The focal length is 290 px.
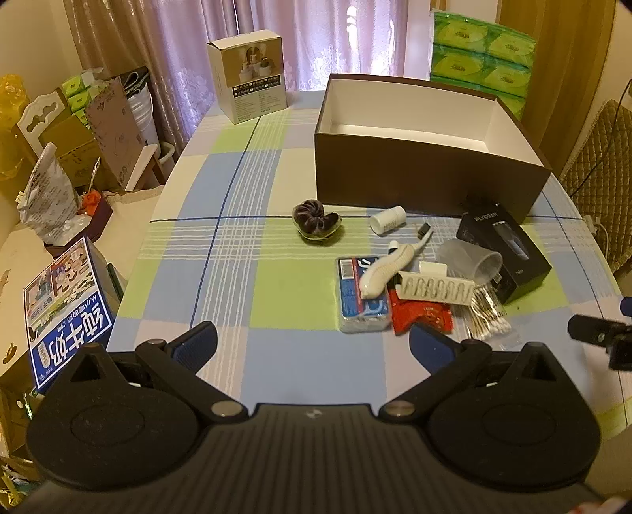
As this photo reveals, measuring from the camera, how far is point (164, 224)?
0.427 metres

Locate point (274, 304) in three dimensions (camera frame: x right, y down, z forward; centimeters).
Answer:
(-4.6, 6.0, 34.0)

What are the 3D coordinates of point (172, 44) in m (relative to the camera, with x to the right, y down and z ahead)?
(-0.739, -1.093, 1.125)

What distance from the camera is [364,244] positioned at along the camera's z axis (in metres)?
0.390

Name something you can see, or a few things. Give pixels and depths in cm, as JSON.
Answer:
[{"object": "white toothbrush", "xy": [390, 267], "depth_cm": 31.2}, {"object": "tabletop", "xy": [245, 221], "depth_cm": 42.3}, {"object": "brown box", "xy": [430, 174], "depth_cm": 35.9}]

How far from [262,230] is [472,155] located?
0.995 ft

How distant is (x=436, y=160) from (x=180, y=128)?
5.326 ft

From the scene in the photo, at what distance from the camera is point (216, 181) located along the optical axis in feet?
1.581

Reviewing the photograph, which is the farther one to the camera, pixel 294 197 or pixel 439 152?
pixel 294 197

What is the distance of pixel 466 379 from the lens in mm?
71

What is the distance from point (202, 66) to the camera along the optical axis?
4.149 feet

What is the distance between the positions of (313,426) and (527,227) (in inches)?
19.44

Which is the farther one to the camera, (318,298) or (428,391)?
(318,298)

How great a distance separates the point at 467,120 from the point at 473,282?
0.407 m

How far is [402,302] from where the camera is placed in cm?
30.8

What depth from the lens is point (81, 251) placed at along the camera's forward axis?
47.6 centimetres

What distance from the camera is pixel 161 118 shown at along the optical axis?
55.88 inches

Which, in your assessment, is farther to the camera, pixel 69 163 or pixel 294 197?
pixel 69 163
